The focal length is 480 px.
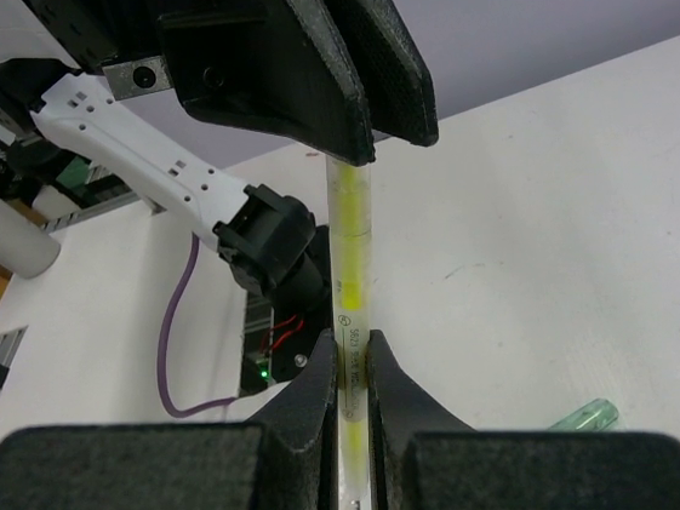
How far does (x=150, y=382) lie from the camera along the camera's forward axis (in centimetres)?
56.9

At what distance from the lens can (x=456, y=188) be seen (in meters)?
0.570

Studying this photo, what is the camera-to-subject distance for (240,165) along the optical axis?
768 mm

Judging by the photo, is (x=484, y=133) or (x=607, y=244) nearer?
(x=607, y=244)

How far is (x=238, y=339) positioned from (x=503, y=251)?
0.312m

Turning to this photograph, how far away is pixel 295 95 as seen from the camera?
0.102 metres

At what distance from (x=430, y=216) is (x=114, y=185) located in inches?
30.43

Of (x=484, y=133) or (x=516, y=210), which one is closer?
(x=516, y=210)

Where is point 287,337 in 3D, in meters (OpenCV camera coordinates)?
(-0.056, 0.089, 0.516)

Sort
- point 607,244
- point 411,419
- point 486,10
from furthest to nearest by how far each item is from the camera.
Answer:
point 486,10 > point 607,244 > point 411,419

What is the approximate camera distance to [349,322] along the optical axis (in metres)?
0.119

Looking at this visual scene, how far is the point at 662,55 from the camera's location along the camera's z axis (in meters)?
0.570

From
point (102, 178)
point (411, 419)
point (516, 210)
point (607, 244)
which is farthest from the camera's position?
point (102, 178)

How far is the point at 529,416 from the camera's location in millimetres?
381

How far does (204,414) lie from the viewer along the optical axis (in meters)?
0.507

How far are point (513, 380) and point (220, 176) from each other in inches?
12.58

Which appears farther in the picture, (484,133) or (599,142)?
(484,133)

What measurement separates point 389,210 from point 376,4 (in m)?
0.510

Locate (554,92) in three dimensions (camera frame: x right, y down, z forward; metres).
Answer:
(0.276, -0.209, 0.605)

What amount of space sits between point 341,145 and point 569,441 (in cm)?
7.2

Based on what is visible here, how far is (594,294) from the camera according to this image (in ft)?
1.382

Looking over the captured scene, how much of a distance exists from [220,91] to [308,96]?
1.52 inches

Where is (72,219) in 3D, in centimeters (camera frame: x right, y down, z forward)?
(-49.0, -6.4, 89.0)
